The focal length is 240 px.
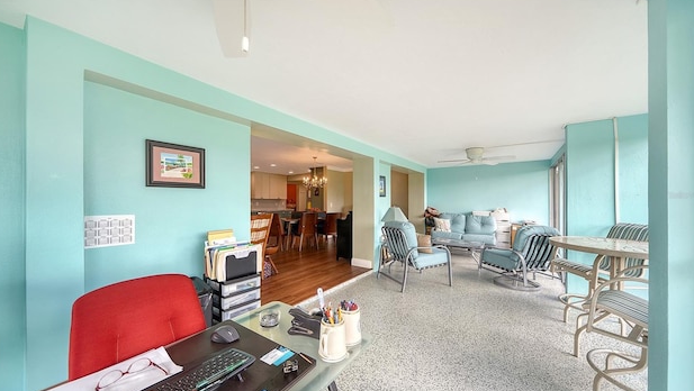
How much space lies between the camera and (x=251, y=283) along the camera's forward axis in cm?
212

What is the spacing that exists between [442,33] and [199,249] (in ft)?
8.20

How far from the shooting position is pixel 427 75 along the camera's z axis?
1871 mm

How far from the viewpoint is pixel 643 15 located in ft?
4.16

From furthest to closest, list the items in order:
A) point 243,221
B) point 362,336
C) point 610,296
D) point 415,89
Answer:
point 243,221 > point 415,89 > point 610,296 > point 362,336

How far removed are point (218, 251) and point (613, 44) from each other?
124 inches

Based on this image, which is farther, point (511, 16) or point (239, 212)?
point (239, 212)

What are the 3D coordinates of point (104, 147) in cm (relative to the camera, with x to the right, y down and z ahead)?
(-169, -33, 163)

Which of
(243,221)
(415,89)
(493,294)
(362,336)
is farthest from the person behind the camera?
(493,294)

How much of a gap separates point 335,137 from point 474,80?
6.12 feet

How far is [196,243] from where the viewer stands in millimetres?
2109

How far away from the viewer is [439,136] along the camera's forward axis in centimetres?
368

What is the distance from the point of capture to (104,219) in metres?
1.63

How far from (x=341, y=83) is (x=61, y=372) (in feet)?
8.51

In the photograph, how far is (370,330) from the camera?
2274mm

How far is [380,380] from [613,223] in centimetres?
333

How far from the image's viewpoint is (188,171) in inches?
80.3

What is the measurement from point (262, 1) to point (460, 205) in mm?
6543

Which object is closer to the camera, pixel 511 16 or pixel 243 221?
pixel 511 16

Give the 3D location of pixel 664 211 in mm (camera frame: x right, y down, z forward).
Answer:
(1282, 65, 968)

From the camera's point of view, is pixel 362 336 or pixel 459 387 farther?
pixel 459 387

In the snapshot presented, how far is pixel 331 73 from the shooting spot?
1.83 m

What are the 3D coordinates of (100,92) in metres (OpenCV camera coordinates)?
(-1.70, -0.71, 1.61)
